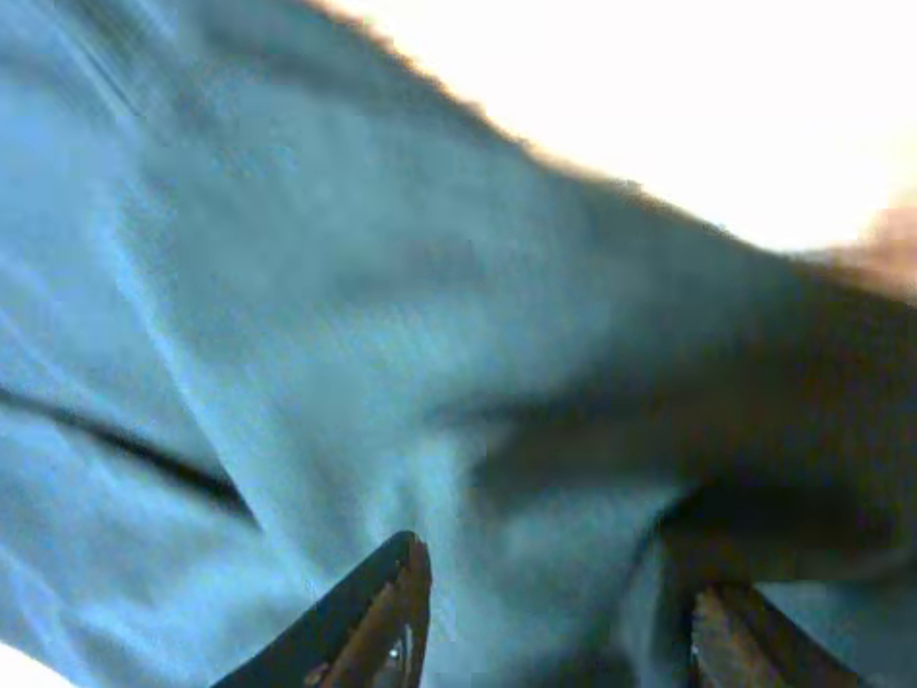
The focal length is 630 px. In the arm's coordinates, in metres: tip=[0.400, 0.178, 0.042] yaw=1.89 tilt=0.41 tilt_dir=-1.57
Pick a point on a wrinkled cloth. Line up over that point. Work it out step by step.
Wrinkled cloth: pixel (319, 331)
Where the gripper would land: (619, 449)
Gap right in the image ≈ -0.082 m
Gap up in the image ≈ 0.014 m
Image right, in the arm's axes = (cos(yaw), sin(yaw)) = (cos(1.89), sin(1.89)) = (-0.314, 0.949)
Image up, in the arm's axes = (-sin(yaw), cos(yaw)) = (-0.949, -0.314)
Move = gap right × image right + gap up × image up = -0.082 × (-0.314, 0.949) + 0.014 × (-0.949, -0.314) = (0.012, -0.082) m
Goal = tip + move = (0.400, 0.178) + (0.012, -0.082) = (0.412, 0.096) m
Distance to move = √(0.012² + (-0.082)²) = 0.083 m
Lined up before the move (within 0.02 m)? 0.083 ≥ 0.02, so no
